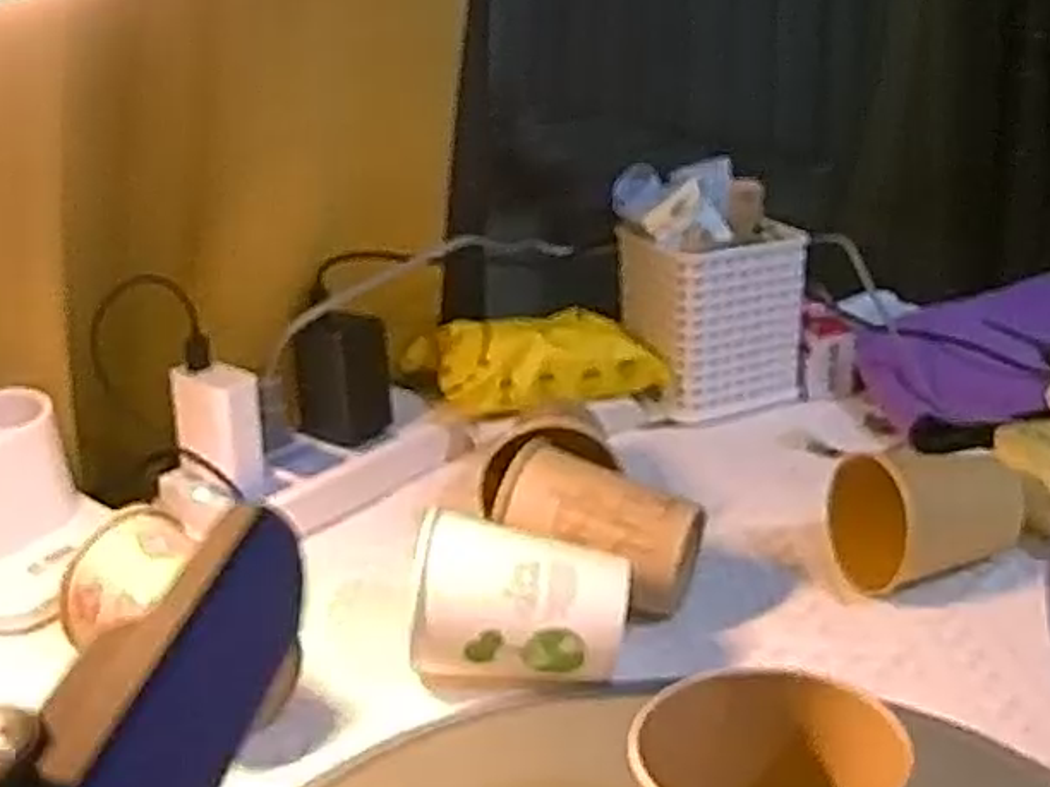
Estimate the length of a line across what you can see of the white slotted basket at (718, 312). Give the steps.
Physical size ≈ 11.3 cm
Edges: (626, 325), (799, 321)
Size in pixels = √((799 − 626)² + (325 − 321)²) = 173 px
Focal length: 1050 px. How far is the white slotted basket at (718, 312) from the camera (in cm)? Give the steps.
Depth = focal length × physical size ÷ size in pixels = 1050 × 11.3 ÷ 173 = 68.6 cm
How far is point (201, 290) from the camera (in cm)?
51.4
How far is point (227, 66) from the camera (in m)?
0.487
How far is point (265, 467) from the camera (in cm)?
52.0
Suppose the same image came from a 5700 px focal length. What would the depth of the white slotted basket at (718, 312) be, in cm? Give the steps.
Depth = focal length × physical size ÷ size in pixels = 5700 × 11.3 ÷ 173 = 372.3 cm
